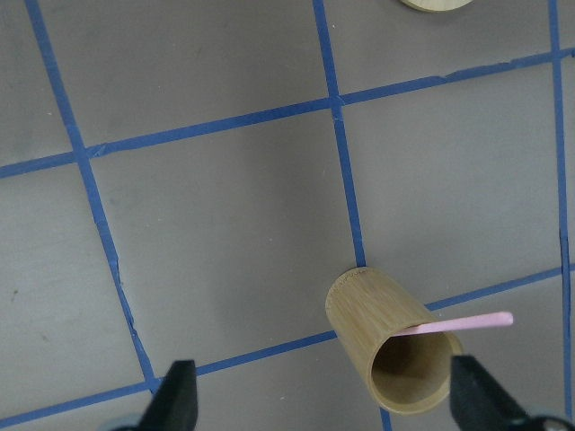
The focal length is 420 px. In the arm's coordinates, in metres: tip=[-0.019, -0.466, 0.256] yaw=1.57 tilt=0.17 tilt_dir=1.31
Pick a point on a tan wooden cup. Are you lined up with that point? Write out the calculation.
Tan wooden cup: pixel (404, 370)
Going straight down, the gripper lands at: (259, 234)
Error right in the image: about 0.122 m
Error up in the image: about -0.118 m
Image right, in the arm's axes = (cos(yaw), sin(yaw)) = (cos(1.57), sin(1.57)) = (0.001, 1.000)
Image up, in the arm's axes = (-sin(yaw), cos(yaw)) = (-1.000, 0.001)
Move = error right * image right + error up * image up = 0.122 * (0.001, 1.000) + (-0.118) * (-1.000, 0.001) = (0.118, 0.122) m
Goal = tip + move = (-0.019, -0.466) + (0.118, 0.122) = (0.099, -0.344) m
Distance to move = sqrt(0.118^2 + 0.122^2) = 0.170 m
Lined up (within 0.02 m)? 0.170 >= 0.02, so no
